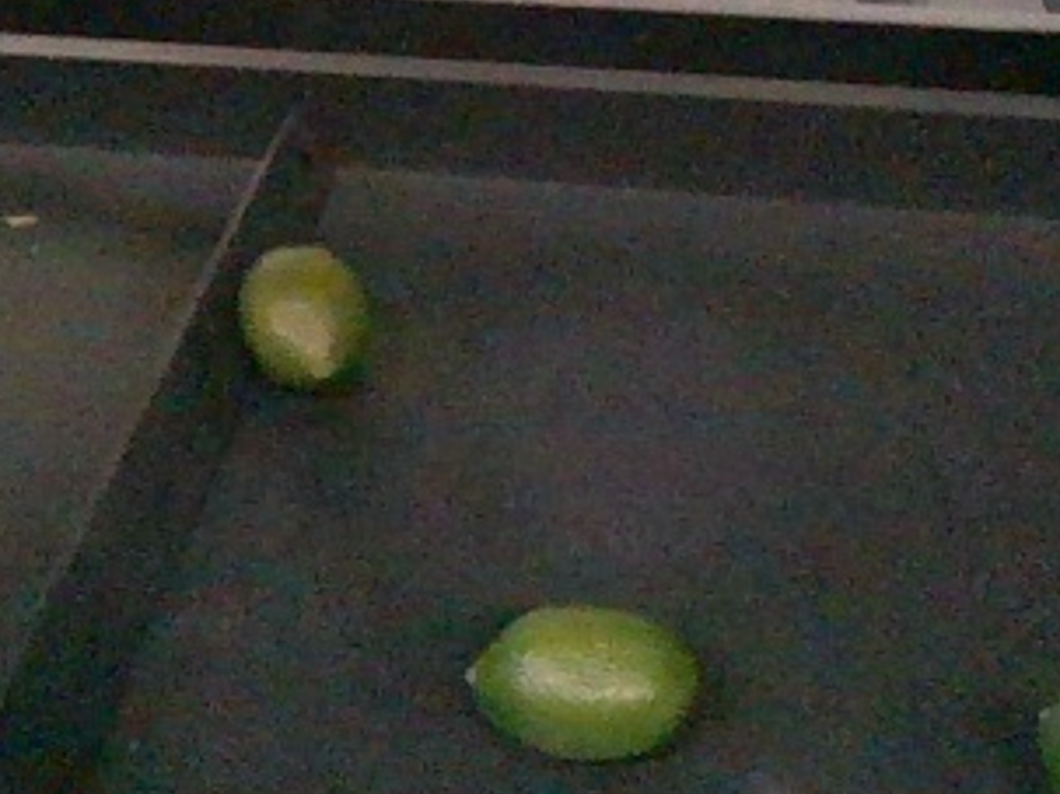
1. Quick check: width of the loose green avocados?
5.6cm
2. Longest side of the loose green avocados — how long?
8.8cm
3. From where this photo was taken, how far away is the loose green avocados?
52.0cm
